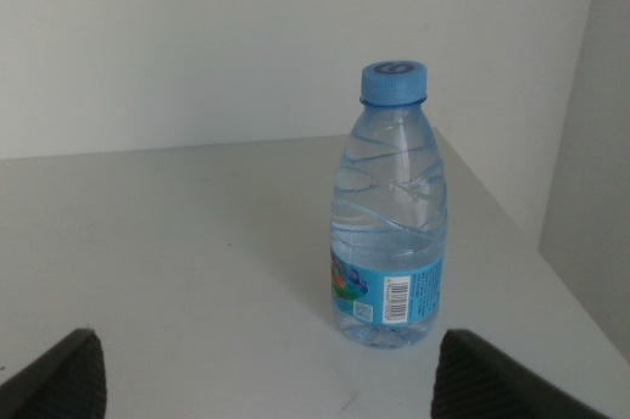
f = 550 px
The arm's lateral step to align the jaws with the bottle is 7.2 centimeters right.
